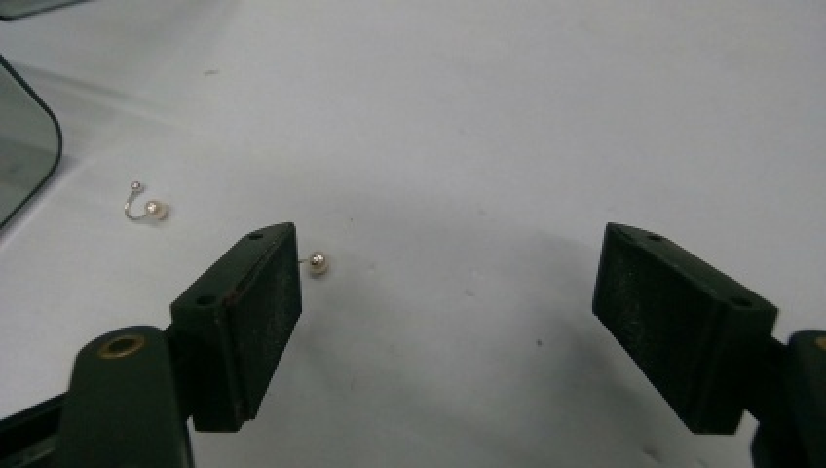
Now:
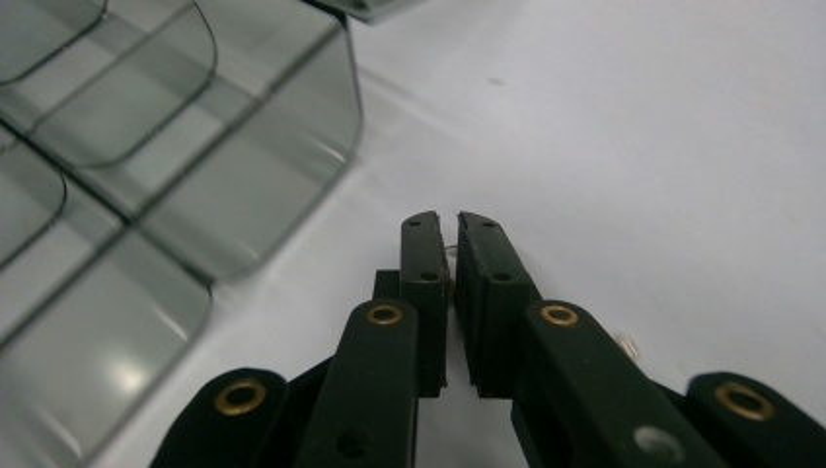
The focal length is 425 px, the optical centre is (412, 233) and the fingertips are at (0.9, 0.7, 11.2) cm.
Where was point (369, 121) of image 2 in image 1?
[82, 126]
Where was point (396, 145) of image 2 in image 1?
[111, 141]
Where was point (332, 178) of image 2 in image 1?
[41, 181]
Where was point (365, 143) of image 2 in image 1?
[77, 145]
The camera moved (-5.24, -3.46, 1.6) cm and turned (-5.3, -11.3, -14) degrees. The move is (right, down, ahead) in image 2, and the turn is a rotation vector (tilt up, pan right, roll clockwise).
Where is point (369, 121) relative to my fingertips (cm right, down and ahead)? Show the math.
In image 1: (82, 126)
Lens distortion: small
With the camera's turn undone = (82, 126) rotated by (5.3, 11.3, 14) degrees = (226, 37)
Parallax in x = 226 - 369 = -143 px
Pixels from centre = 226 - 412 = -186 px
Depth = (focal length × move right - pixels from centre × move ahead) / parallax = (425 × (-5.24) - (-186) × 1.6) / (-143) = (-2227 - (-297.6)) / (-143) = -1929.4 / (-143) = 13.5 cm
Right of the camera = (x - centre x) × depth / focal length = (369 - 412) × 13.5 / 425 = -1.4 cm
Down from the camera = (y - centre y) × depth / focal length = (121 - 233) × 13.5 / 425 = -3.6 cm
From the fingertips = (right, down, depth) - fingertips = (-1.4, -3.6, 13.5) - (0.9, 0.7, 11.2) = (-2.3, -4.3, 2.3) cm
Between the fingers? no
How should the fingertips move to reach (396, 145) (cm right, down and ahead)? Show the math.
In image 1: (111, 141)
Lens distortion: small
With the camera's turn undone = (111, 141) rotated by (5.3, 11.3, 14) degrees = (247, 55)
Parallax in x = 247 - 396 = -149 px
Pixels from centre = 247 - 412 = -165 px
Depth = (focal length × move right - pixels from centre × move ahead) / parallax = (425 × (-5.24) - (-165) × 1.6) / (-149) = (-2227 - (-264)) / (-149) = -1963 / (-149) = 13.2 cm
Right of the camera = (x - centre x) × depth / focal length = (396 - 412) × 13.2 / 425 = -0.5 cm
Down from the camera = (y - centre y) × depth / focal length = (145 - 233) × 13.2 / 425 = -2.7 cm
From the fingertips = (right, down, depth) - fingertips = (-0.5, -2.7, 13.2) - (0.9, 0.7, 11.2) = (-1.4, -3.4, 2.0) cm
Between the fingers? no
